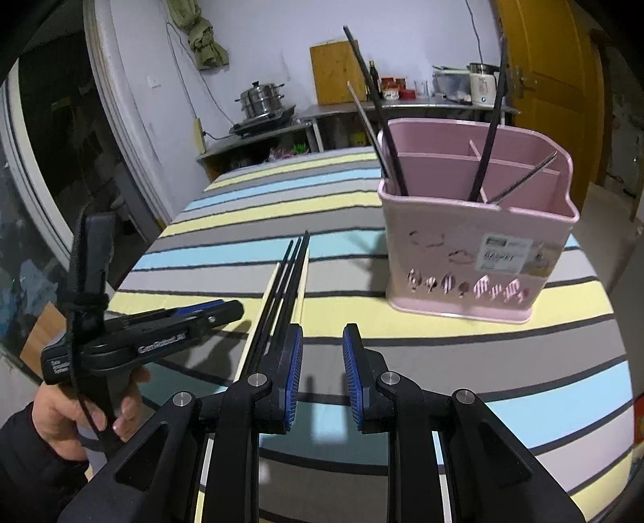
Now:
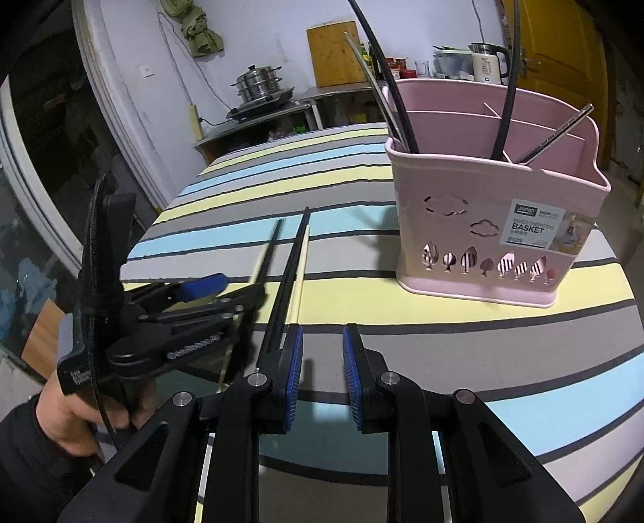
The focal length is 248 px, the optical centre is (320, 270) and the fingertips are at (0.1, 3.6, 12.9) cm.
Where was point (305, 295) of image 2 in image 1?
[306, 311]
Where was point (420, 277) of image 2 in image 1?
[406, 297]
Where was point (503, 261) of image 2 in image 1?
[479, 284]
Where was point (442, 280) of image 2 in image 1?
[426, 300]
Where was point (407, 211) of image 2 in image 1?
[394, 243]
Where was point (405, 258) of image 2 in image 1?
[394, 281]
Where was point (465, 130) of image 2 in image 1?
[447, 171]
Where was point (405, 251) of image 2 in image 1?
[393, 275]
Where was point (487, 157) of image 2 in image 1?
[465, 196]
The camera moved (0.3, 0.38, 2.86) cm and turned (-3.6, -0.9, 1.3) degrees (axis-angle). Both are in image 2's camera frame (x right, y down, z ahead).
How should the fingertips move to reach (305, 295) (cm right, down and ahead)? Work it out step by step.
Same point in image 1: (306, 311)
Lens distortion: small
With the camera's turn undone = (306, 311) rotated by (3.6, 0.9, -1.3) degrees = (311, 295)
Parallax in x = 311 - 305 = 6 px, too small to triangulate
Depth ~ 20.6 cm
Right of the camera = (x - centre x) * depth / focal length = (305 - 320) * 20.6 / 248 = -1.2 cm
Down from the camera = (y - centre y) * depth / focal length = (295 - 270) * 20.6 / 248 = 2.1 cm
From the fingertips = (right, down, depth) - fingertips = (-1.2, 2.1, 20.6) - (0.1, 3.6, 12.9) = (-1.3, -1.5, 7.7) cm
Would the fingertips close on that exact spot? no
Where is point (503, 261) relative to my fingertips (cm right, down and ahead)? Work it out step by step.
Same point in image 1: (479, 284)
Lens distortion: too large to triangulate
Depth ~ 12.9 cm
Right of the camera ~ 11.9 cm
Down from the camera ~ -0.6 cm
From the fingertips = (right, down, depth) - fingertips = (11.9, -0.6, 12.9) - (0.1, 3.6, 12.9) = (11.8, -4.2, 0.0) cm
Would the fingertips close on that exact spot? no
